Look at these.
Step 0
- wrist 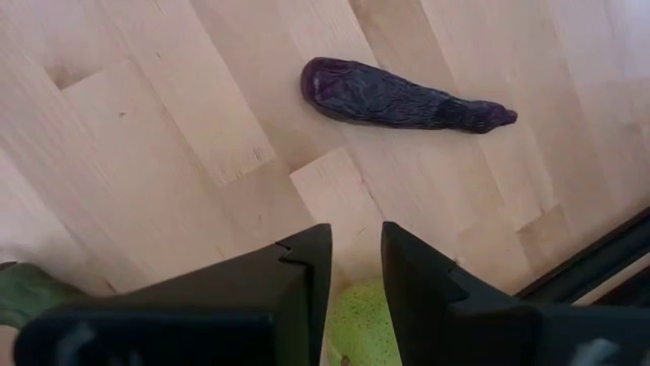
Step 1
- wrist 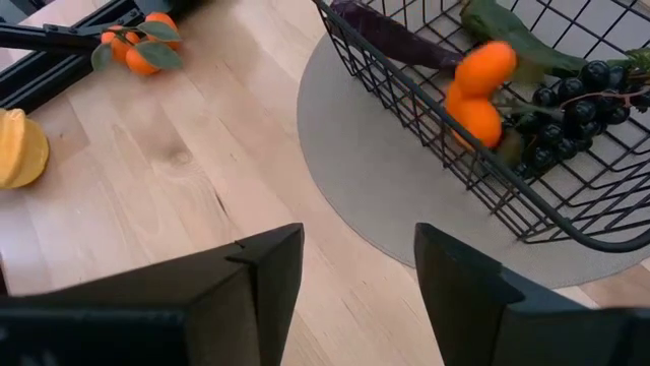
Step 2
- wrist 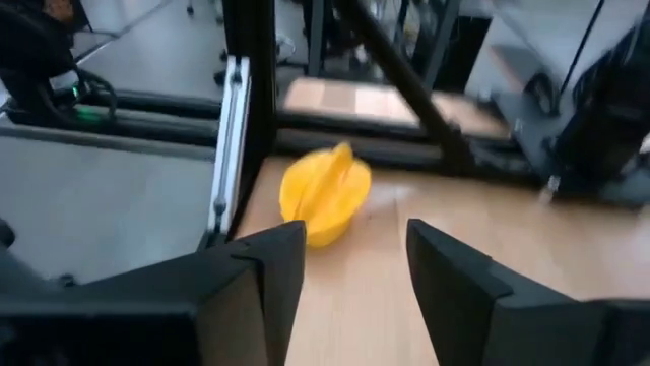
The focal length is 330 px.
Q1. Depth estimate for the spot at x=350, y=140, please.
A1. Maybe 38.7 cm.

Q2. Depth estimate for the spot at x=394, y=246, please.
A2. Looks like 29.1 cm.

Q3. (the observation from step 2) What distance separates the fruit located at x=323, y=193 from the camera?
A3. Somewhere near 26.6 cm.

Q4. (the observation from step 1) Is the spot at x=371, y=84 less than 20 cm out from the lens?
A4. No

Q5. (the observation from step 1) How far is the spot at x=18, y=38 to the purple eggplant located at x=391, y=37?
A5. Looks like 38.6 cm.

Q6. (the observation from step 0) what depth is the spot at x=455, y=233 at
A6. Somewhere near 26.0 cm.

